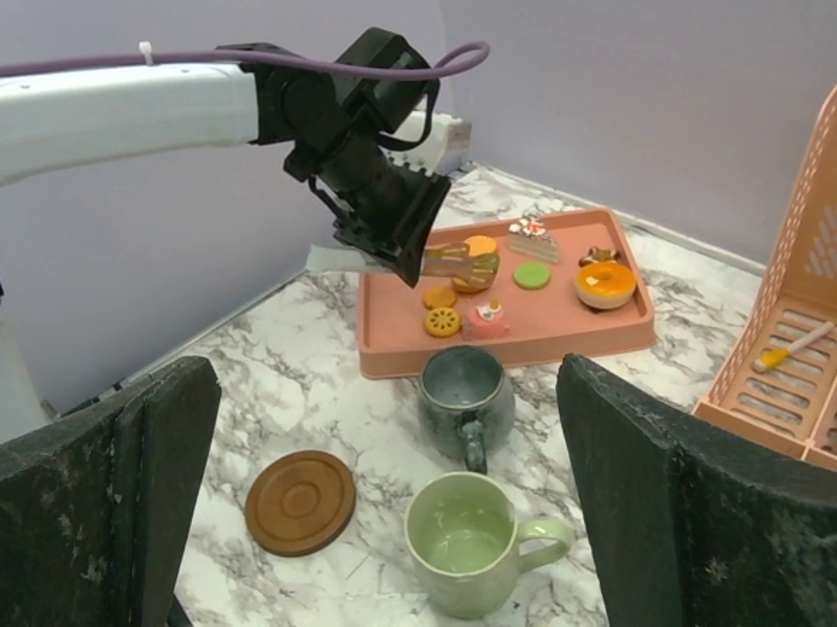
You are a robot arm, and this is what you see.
Input: Is the grey-blue mug at (466, 395) wider than 0.05m across?
Options: No | Yes
Output: Yes
Input: Looking at the frame, which way is the yellow cookie at (441, 322) from the pale green mug at (466, 535), up or down?
Options: down | up
Output: up
Input: To place the grey-blue mug at (466, 395) at the pale green mug at (466, 535), would a person move it down or up in the picture?
Options: down | up
Output: down
Input: To be horizontally centred in the wrist-camera photo, does the tray at (559, 329) need to move right or left?
Options: left | right
Output: left
